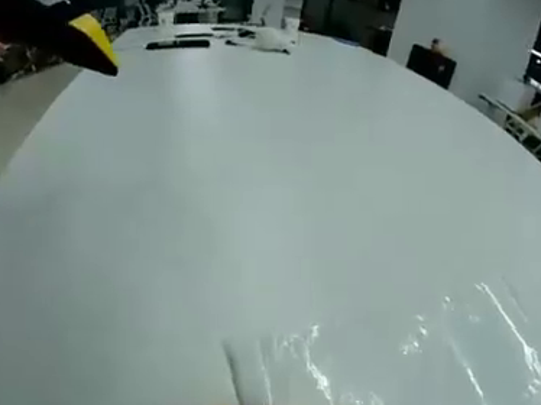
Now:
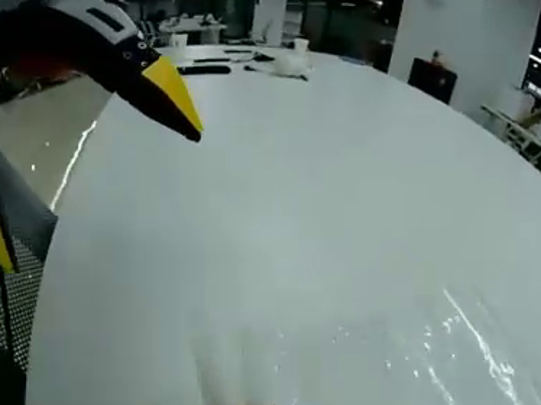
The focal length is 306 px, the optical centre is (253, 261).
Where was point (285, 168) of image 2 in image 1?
[239, 130]
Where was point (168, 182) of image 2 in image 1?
[108, 146]
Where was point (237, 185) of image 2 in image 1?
[180, 146]
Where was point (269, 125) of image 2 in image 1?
[235, 91]
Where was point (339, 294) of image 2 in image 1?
[270, 263]
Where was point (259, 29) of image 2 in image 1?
[258, 13]
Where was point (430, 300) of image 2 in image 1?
[394, 277]
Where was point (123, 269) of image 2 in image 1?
[40, 233]
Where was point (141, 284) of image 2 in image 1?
[51, 247]
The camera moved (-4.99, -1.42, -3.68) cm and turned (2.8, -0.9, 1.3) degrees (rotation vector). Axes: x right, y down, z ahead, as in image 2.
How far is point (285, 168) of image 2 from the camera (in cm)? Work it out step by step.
Match in image 1: (239, 130)
Lens distortion: too large to triangulate
Depth ≈ 34.1 cm
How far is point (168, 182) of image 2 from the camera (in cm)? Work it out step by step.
Match in image 1: (108, 146)
Lens distortion: too large to triangulate
Depth ≈ 30.0 cm
